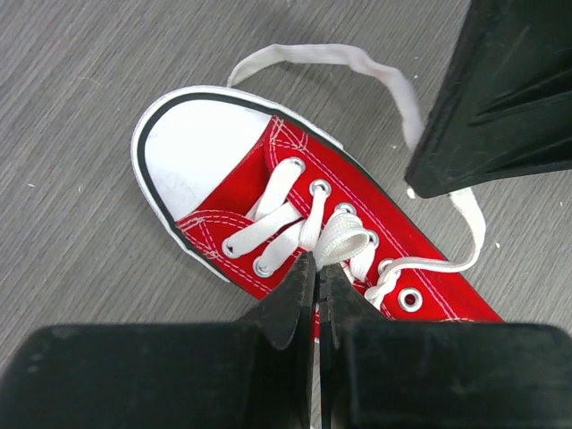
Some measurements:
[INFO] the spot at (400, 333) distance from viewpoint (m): 0.033
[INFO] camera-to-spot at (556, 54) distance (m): 0.094
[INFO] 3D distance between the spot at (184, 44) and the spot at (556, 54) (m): 0.189
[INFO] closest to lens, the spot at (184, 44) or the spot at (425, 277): spot at (425, 277)
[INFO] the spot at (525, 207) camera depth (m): 0.223
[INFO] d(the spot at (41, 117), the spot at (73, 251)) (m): 0.074
